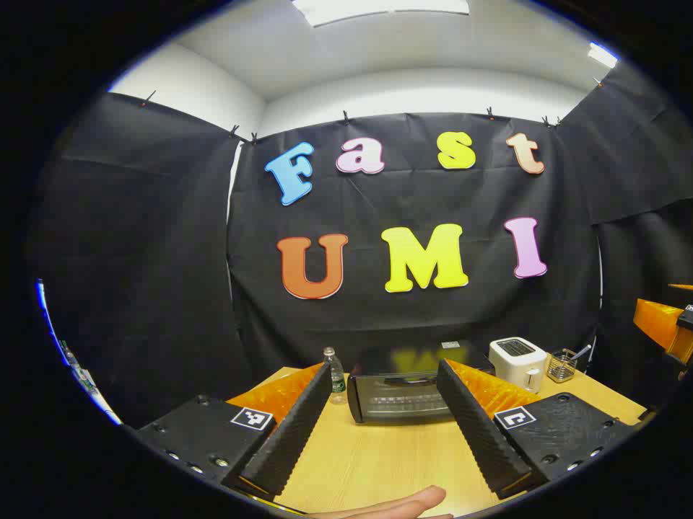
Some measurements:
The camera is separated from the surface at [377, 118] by 952 mm.
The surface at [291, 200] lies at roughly 977 mm from the camera.
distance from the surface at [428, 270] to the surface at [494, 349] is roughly 449 mm
